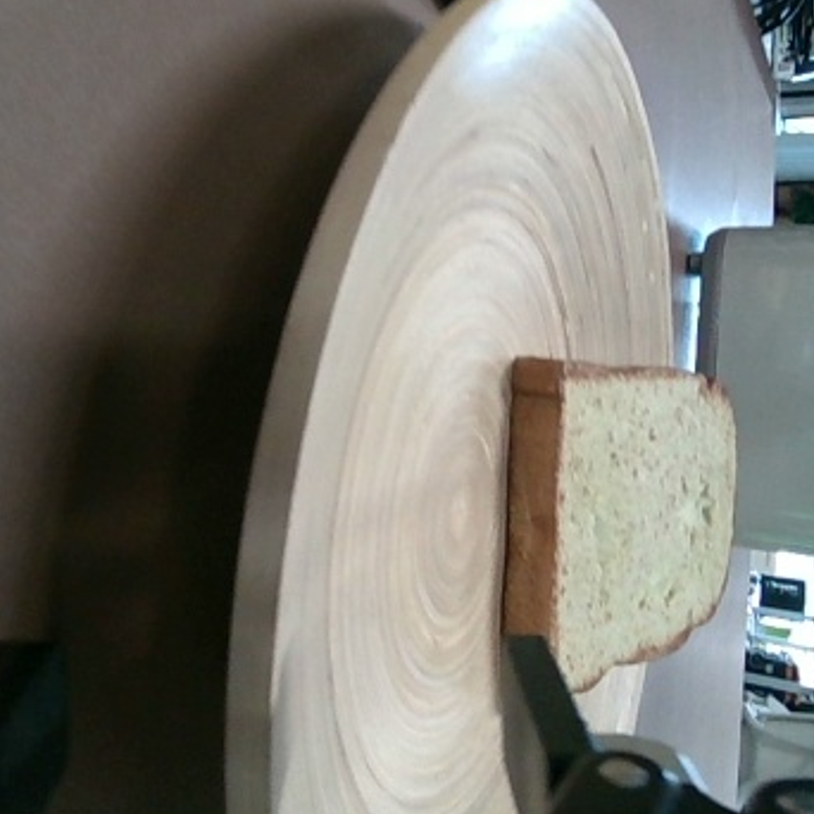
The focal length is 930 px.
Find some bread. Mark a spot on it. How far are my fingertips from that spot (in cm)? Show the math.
Where the fingertips would meet: at (287, 670), depth ≈ 16.4 cm
Bread: at (620, 453), depth ≈ 32.3 cm
Ahead = object depth - fingertip depth = 32.3 - 16.4 = 15.9 cm
Right of the fingertips ≈ 10.6 cm
Down from the fingertips ≈ -1.6 cm
Total distance = √(ahead² + right² + down²) = √(15.9² + 10.6² + (-1.6)²) = 19.2 cm
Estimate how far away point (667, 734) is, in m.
0.727
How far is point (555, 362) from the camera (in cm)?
29.7
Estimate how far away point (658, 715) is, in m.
0.677
